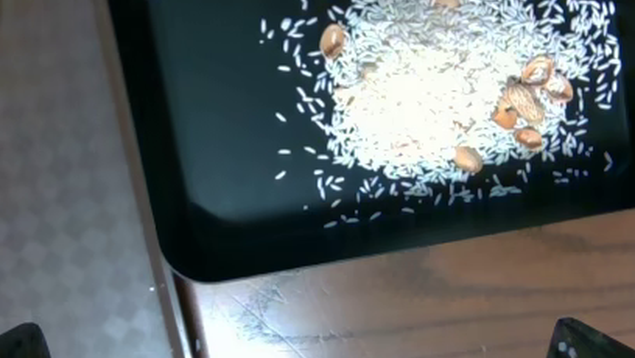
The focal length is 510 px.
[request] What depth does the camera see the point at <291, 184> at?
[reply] 28.3 centimetres
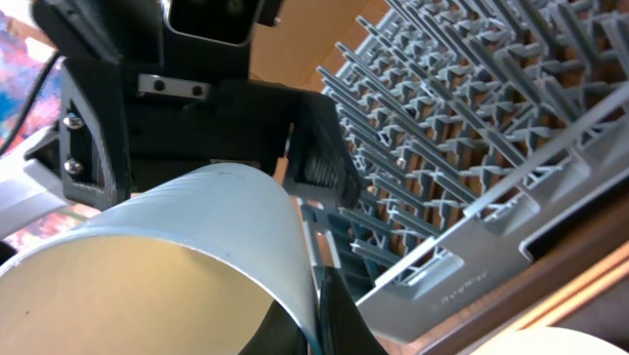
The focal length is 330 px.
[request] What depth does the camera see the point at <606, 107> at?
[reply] 20.4 centimetres
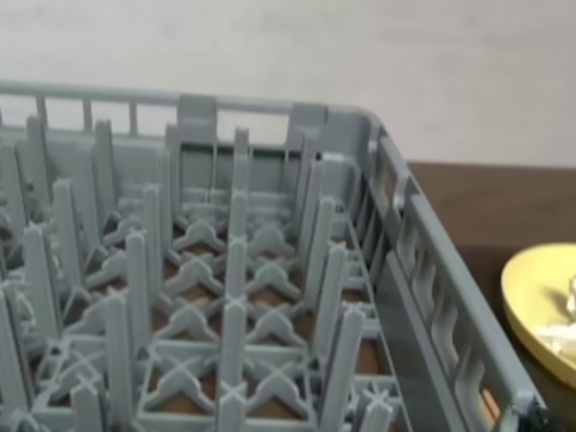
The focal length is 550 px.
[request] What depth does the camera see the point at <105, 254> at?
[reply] 40.6 centimetres
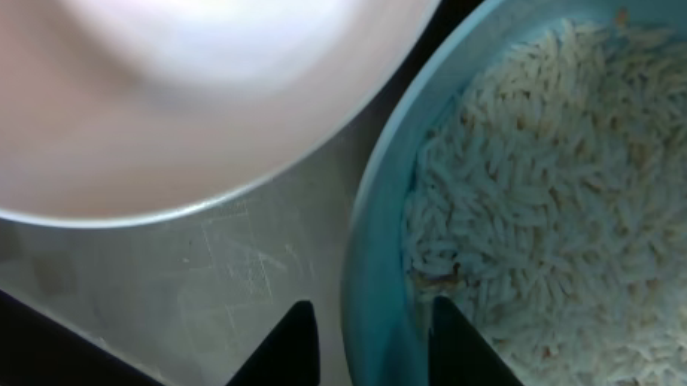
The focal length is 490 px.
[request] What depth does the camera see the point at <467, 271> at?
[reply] 10.6 centimetres
